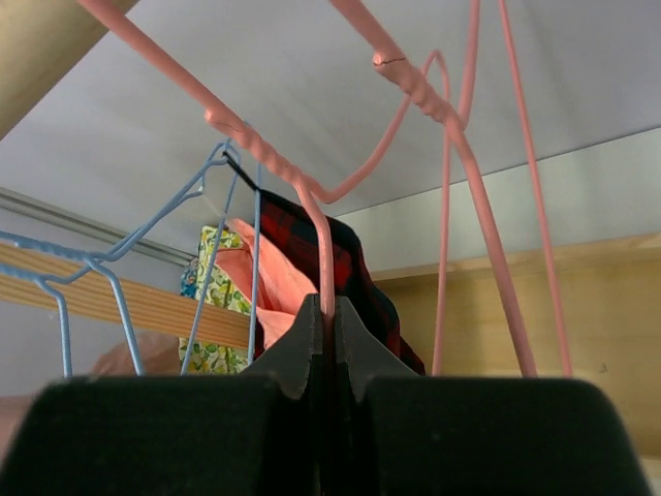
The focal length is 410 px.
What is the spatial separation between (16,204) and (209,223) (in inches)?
13.97

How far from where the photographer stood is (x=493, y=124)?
0.518 meters

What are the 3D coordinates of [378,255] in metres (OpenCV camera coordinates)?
(0.076, 0.006, 0.705)

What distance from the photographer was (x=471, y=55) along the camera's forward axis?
0.413m

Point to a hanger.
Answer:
(323, 253)

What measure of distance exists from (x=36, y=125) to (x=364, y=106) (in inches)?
17.73

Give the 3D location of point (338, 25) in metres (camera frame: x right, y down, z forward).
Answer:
(0.003, -0.218, 0.385)

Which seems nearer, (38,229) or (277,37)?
(277,37)

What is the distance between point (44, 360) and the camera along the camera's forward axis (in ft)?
2.524

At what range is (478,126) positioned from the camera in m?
0.524

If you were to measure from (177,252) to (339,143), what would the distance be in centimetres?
62.5

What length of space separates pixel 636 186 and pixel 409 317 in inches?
13.48

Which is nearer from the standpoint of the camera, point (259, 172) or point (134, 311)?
point (134, 311)

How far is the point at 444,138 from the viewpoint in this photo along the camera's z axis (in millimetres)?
548

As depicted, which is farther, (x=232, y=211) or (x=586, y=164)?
(x=232, y=211)

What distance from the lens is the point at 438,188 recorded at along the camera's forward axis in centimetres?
67.4

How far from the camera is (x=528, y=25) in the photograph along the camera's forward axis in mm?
379

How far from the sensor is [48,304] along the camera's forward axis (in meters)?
0.372
